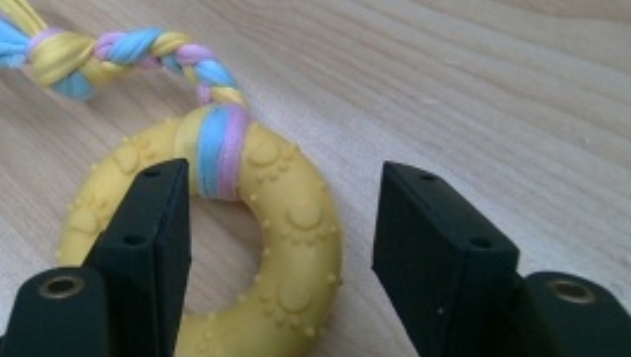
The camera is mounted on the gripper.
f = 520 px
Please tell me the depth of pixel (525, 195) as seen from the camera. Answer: 14.7 cm
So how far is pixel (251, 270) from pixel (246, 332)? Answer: 2.5 cm
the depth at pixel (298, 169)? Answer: 12.3 cm
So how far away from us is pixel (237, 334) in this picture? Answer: 11.0 cm
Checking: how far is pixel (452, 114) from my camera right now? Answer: 15.5 cm
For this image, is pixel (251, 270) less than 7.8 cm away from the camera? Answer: no
